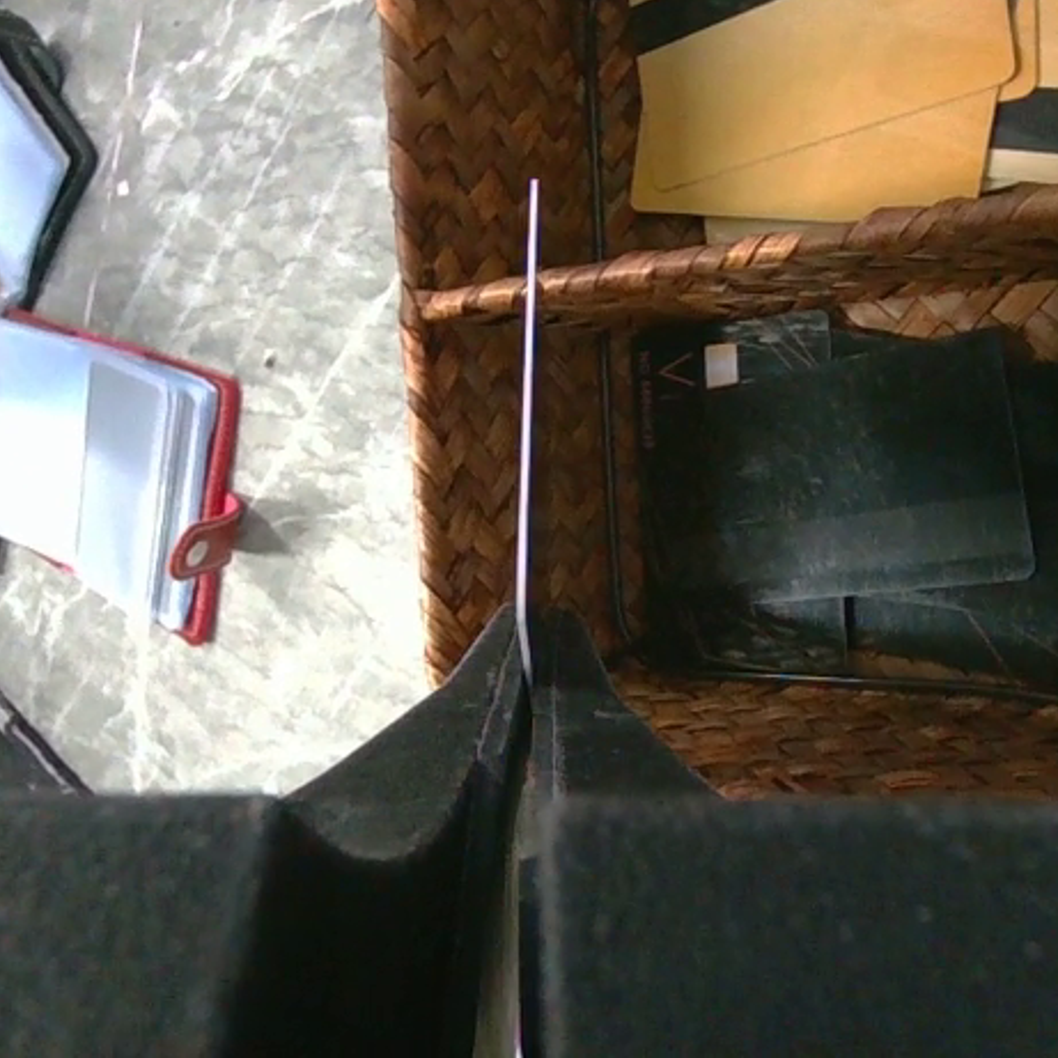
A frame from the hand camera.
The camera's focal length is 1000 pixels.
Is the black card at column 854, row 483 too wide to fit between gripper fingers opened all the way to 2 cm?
yes
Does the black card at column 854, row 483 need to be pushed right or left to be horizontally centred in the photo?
left
